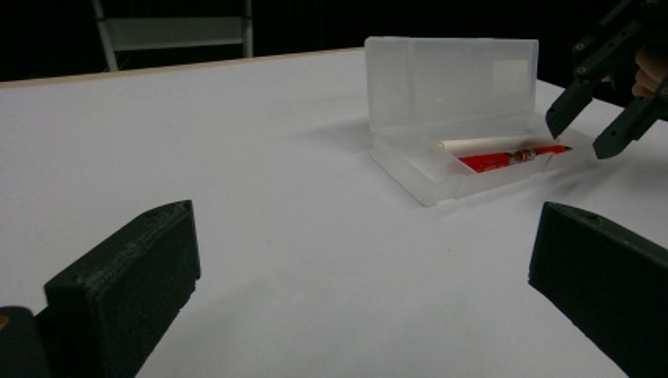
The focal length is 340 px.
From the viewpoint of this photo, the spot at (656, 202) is 27.7 cm away.
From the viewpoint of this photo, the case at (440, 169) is 28.0 cm away.
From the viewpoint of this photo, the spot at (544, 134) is 36.4 cm away.
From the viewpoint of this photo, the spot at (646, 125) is 22.2 cm away.
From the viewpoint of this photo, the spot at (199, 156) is 25.9 cm away.
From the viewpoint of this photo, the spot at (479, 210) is 24.0 cm away.
